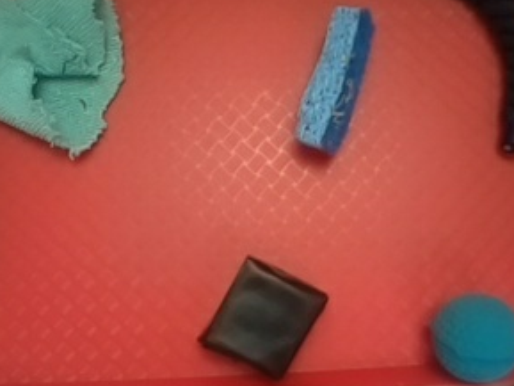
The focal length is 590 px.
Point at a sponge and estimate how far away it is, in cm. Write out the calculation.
Position in the image: (338, 79)
Opposite edges: (314, 147), (359, 7)
Size in pixels = √((359 − 314)² + (147 − 7)²) = 147 px
Actual size ≈ 6.7 cm
Distance from the camera = focal length × actual size ÷ size in pixels = 590 × 6.7 ÷ 147 = 26.9 cm
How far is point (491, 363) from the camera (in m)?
0.26
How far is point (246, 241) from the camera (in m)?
0.28
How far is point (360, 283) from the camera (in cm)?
27.9
